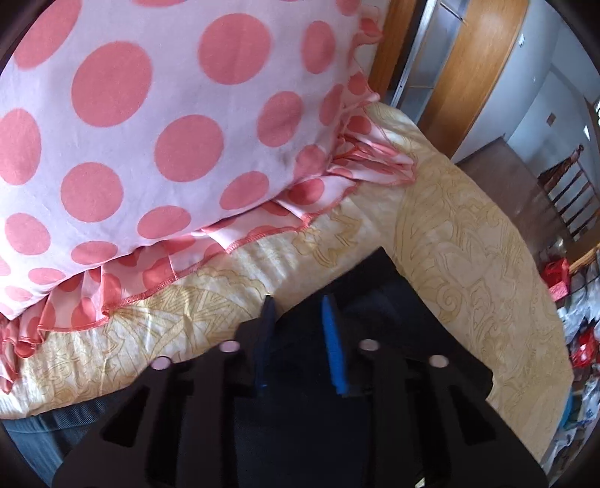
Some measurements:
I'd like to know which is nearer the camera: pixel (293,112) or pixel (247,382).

Pixel (247,382)

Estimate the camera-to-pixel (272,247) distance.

Roughly 13.2 cm

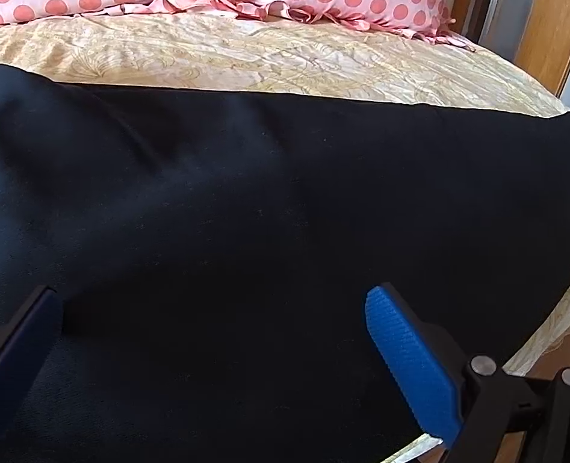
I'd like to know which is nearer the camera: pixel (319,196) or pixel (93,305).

Pixel (93,305)

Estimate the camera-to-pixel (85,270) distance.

Roughly 11.9 cm

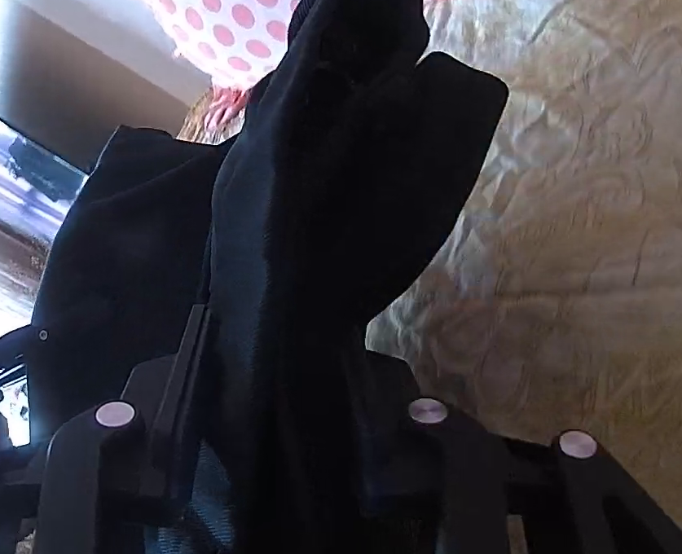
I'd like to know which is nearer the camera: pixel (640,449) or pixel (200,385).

Pixel (200,385)

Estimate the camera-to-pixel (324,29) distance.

Roughly 11.6 cm

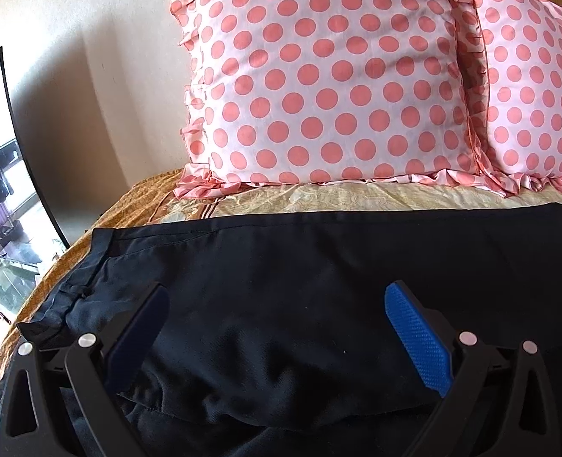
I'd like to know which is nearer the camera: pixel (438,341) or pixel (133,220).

Pixel (438,341)

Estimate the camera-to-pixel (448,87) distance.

Roughly 27.1 cm

